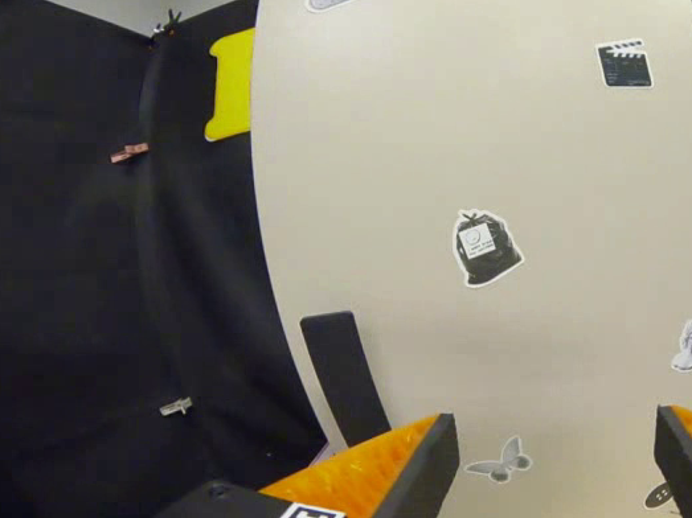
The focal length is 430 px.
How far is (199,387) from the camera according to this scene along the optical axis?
3.282ft

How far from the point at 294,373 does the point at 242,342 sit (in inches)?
5.50

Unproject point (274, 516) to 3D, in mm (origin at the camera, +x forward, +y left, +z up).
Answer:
(87, 26, -67)

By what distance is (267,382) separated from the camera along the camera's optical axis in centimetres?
95.5

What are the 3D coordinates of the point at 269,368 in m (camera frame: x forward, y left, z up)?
(0.949, 0.191, -0.270)

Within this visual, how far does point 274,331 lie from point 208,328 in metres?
0.182

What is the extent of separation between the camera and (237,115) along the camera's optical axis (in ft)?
3.096

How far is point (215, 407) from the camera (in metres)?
0.994

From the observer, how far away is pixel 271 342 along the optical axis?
0.940 meters

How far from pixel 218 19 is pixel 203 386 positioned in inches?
39.90

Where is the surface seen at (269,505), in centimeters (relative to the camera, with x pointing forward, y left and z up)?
(9.1, 2.8, -6.7)

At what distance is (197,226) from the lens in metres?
0.979

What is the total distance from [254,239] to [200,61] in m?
0.546

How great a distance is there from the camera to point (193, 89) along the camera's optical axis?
0.985 metres

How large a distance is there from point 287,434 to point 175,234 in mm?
570

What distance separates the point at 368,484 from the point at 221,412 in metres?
1.009

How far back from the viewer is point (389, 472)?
0.382ft

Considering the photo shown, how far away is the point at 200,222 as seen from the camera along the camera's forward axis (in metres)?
0.979
